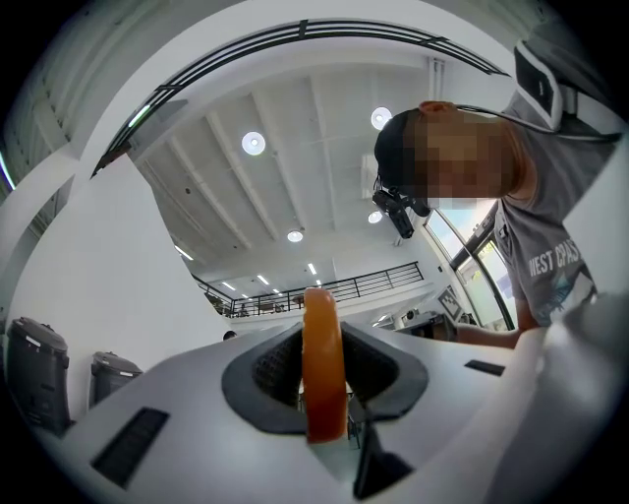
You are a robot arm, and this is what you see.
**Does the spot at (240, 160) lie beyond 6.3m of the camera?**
no

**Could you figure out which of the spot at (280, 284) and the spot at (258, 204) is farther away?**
the spot at (280, 284)

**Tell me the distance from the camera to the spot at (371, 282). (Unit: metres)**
5.42m

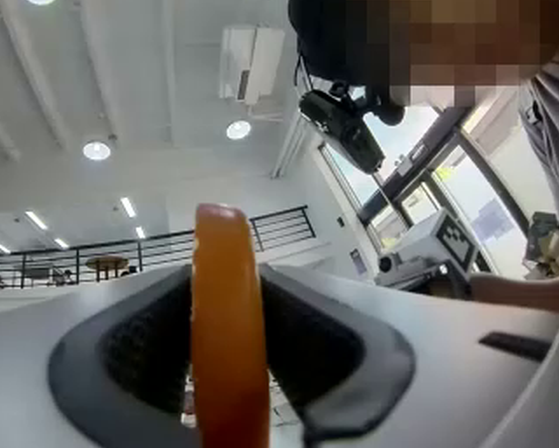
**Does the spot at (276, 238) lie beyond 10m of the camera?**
no

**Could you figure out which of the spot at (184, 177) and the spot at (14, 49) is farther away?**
the spot at (184, 177)

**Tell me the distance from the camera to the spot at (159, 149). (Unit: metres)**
6.36m

